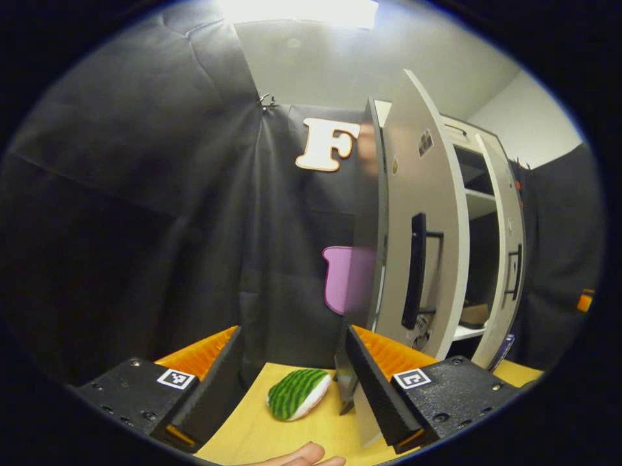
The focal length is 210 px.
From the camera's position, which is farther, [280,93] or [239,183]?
[280,93]

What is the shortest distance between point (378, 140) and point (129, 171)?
0.539 metres

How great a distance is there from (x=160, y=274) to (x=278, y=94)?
54.26 inches

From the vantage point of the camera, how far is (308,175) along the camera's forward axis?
30.94 inches

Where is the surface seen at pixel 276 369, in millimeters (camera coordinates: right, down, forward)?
(-129, 634, 668)

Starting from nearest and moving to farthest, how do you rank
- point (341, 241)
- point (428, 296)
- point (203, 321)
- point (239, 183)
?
point (428, 296)
point (203, 321)
point (239, 183)
point (341, 241)

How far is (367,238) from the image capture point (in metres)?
0.509

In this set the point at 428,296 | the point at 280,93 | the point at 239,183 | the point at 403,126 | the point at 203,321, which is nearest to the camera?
the point at 428,296

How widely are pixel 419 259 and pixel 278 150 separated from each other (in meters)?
0.786

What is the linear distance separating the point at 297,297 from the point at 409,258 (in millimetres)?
545

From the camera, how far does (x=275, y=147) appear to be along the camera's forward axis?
804 millimetres

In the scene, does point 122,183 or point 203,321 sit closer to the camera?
point 122,183

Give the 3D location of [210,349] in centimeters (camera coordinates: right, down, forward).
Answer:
(-5.7, 7.8, 9.3)

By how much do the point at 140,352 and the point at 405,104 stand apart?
73.5 centimetres

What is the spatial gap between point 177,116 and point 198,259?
15.51 inches

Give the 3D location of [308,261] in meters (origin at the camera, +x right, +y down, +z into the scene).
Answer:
(-0.010, 0.118, 0.760)

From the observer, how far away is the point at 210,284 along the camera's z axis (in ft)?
1.711

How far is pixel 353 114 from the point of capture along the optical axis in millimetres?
822

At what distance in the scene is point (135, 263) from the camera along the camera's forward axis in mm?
261

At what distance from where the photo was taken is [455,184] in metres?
0.176

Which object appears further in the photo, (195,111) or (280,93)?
(280,93)

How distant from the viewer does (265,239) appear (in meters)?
0.748

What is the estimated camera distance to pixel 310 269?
0.757 metres
